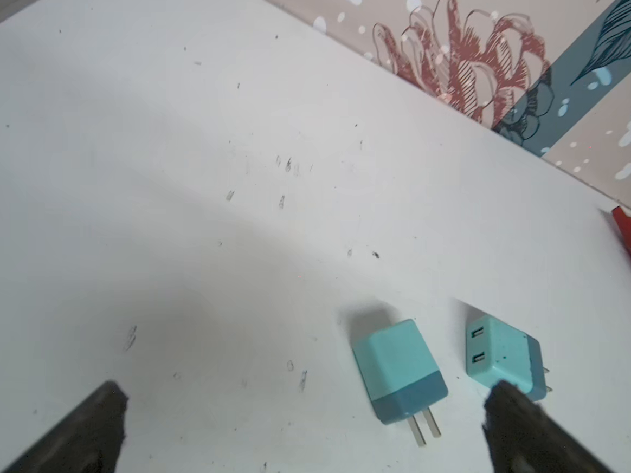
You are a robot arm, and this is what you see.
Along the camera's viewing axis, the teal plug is 213mm out.
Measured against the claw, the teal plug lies right.
